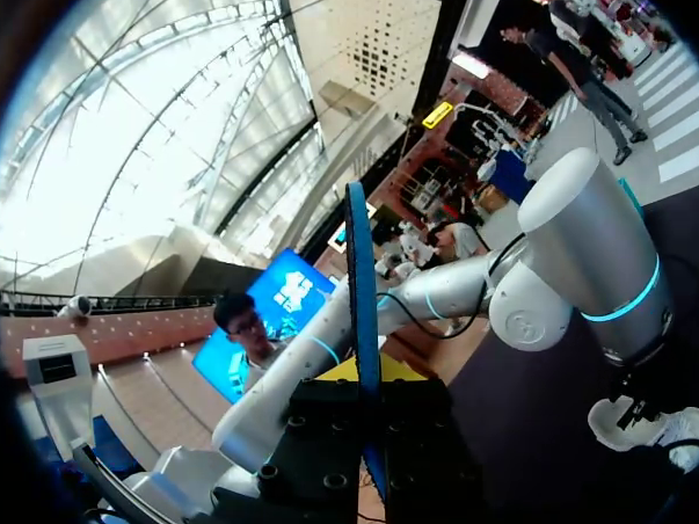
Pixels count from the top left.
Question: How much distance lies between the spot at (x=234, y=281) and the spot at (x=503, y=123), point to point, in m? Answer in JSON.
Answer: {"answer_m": 7.3}

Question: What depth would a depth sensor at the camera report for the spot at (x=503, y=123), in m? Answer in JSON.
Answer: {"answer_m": 3.7}

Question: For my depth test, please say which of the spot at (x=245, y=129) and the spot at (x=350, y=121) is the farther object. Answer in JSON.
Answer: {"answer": "spot at (x=350, y=121)"}

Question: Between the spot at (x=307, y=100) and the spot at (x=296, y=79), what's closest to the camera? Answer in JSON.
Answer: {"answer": "spot at (x=296, y=79)"}

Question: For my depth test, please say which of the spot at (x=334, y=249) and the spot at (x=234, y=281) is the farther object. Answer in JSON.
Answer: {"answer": "spot at (x=334, y=249)"}

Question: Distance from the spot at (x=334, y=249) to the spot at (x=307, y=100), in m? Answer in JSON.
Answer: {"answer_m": 4.5}

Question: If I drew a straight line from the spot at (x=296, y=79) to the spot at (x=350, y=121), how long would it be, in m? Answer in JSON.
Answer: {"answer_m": 1.9}

